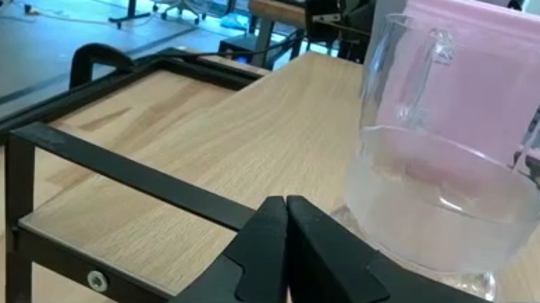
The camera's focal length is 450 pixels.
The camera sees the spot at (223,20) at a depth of 373.4 cm.
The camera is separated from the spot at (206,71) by 77.5 cm.
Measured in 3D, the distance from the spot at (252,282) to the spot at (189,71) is 74.1 cm.
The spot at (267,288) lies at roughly 6.3 cm from the camera.
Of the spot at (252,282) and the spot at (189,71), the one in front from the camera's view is the spot at (252,282).
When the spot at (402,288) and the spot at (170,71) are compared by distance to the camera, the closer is the spot at (402,288).
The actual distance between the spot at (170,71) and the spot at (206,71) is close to 6.3 cm.
